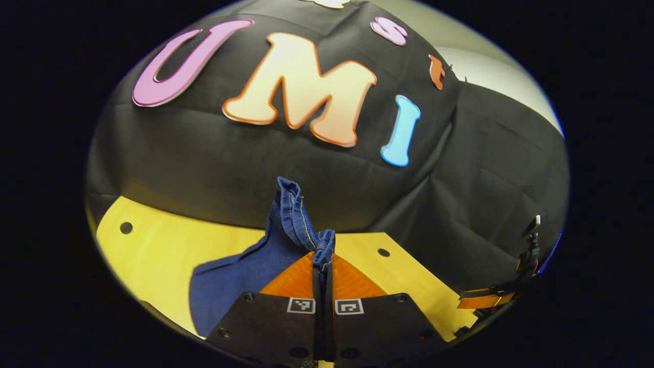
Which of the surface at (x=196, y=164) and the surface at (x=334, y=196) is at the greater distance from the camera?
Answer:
the surface at (x=334, y=196)
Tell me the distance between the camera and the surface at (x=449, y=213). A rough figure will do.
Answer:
0.58 m
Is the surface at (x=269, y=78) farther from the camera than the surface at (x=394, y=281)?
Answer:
no
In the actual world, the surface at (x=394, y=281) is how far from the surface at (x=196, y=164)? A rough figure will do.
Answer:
0.61 m
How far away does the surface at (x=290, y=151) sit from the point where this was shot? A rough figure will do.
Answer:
0.37 m
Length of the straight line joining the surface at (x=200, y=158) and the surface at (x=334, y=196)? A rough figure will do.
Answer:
0.38 m
